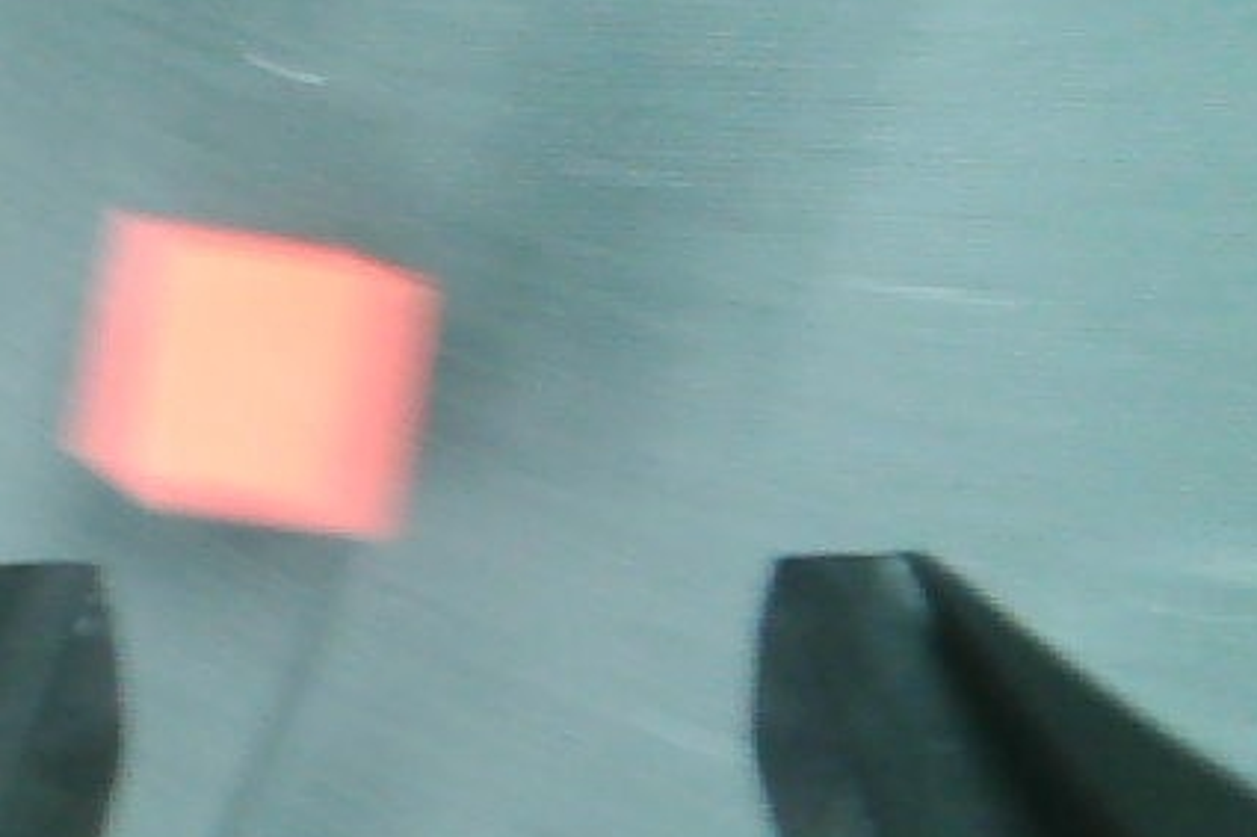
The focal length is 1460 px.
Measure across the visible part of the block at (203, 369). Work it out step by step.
Real span: about 5.3 cm
Edges: (80, 348), (424, 409)
Span in the image = sqrt((424 - 80)^2 + (409 - 348)^2) = 349 px
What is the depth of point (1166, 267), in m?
0.225
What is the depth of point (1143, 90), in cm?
22.4
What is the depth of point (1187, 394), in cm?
22.5
